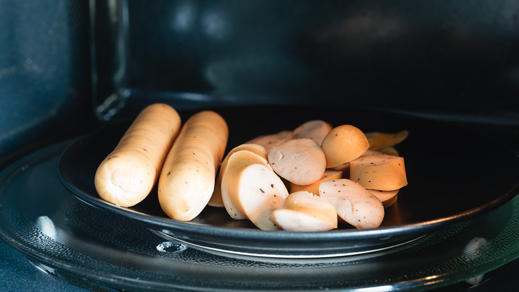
Operator: In the real world, how wide is the sausage near [138, 157] in cm?
Robot: about 2.4cm
Operator: Measure the width of the round sausage slice near [299, 161] from the image. Measure in cm.
Robot: about 2.9cm
Operator: At what distance from the camera does the sausage near [138, 157] appear in cm?
Robot: about 35.8cm
